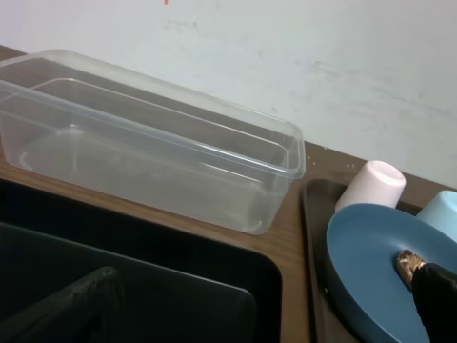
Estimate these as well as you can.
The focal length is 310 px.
do i go right to grab the dark blue plate at x=373, y=230? Return a boolean. Answer: true
If the end effector travels 60 cm straight along where it's pointed, does it stop short of the dark blue plate at x=373, y=230? Return a boolean. Answer: false
